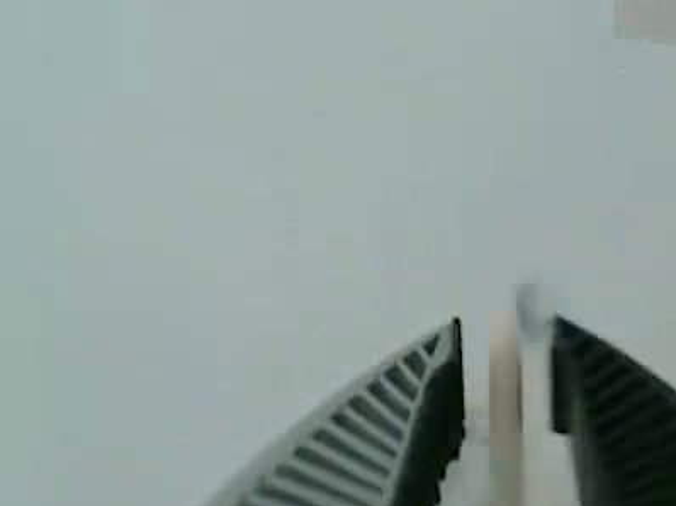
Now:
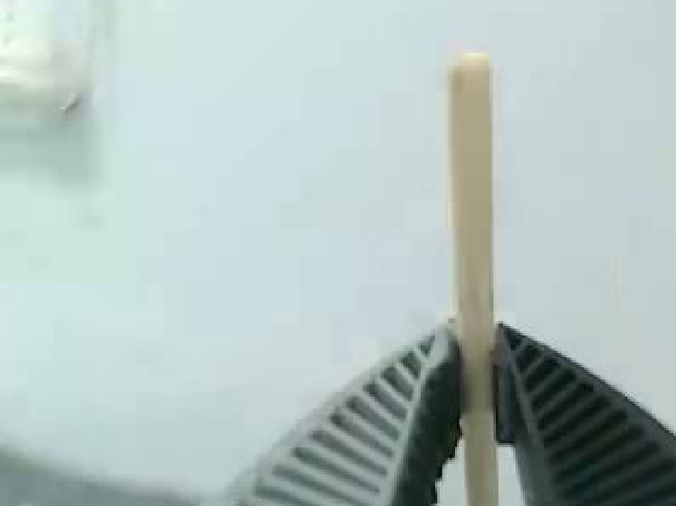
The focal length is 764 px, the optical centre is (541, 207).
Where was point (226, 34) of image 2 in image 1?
out of view
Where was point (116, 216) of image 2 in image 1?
out of view
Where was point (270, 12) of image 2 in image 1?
out of view
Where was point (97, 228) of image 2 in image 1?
out of view
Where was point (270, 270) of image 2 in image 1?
out of view
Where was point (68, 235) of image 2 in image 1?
out of view
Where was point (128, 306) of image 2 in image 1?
out of view
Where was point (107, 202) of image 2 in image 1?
out of view
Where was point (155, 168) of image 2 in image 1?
out of view
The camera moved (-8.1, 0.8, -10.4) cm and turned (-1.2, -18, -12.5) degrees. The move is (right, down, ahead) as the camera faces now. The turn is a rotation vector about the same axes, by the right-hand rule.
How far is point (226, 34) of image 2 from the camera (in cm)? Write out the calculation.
In image 1: out of view, so can't triangulate
Depth ≈ 52.9 cm
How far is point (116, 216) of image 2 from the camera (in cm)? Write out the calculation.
In image 1: out of view, so can't triangulate
Depth ≈ 58.2 cm
